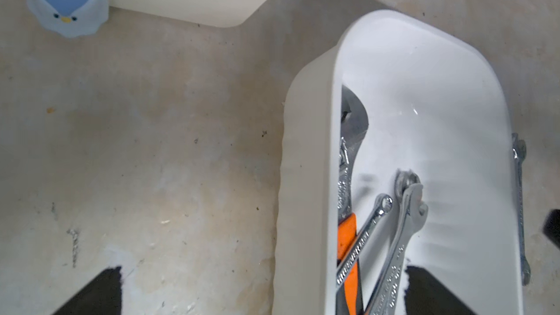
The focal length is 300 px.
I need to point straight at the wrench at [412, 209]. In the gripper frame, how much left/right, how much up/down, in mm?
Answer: Right: 107 mm, down: 75 mm.
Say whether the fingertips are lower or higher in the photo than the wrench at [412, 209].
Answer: Lower.
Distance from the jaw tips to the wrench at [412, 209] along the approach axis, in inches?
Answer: Approx. 4.3 in.
